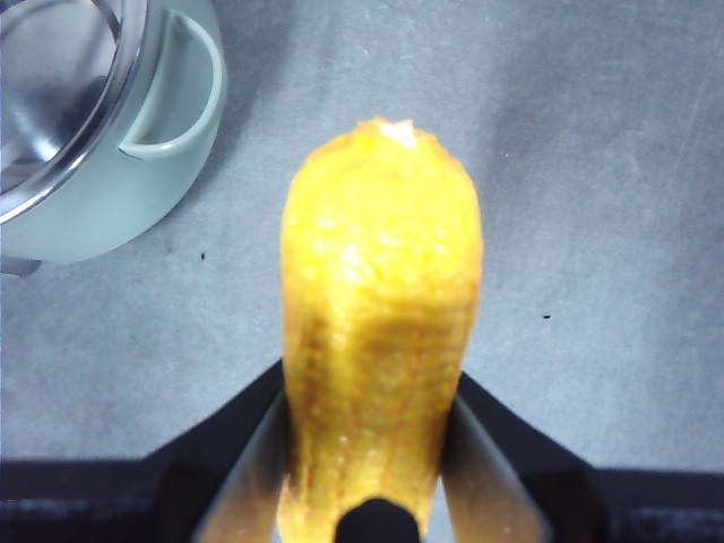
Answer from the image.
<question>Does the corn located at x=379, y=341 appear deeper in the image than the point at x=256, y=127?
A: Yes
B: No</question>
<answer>B</answer>
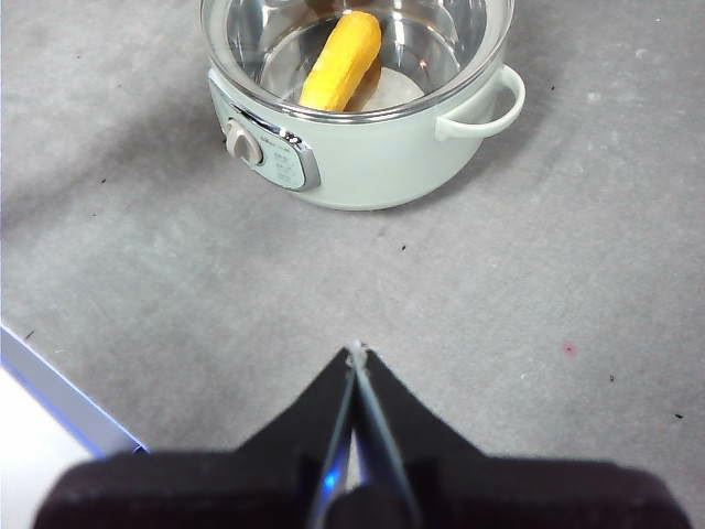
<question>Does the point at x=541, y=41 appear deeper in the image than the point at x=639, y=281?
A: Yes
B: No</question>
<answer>A</answer>
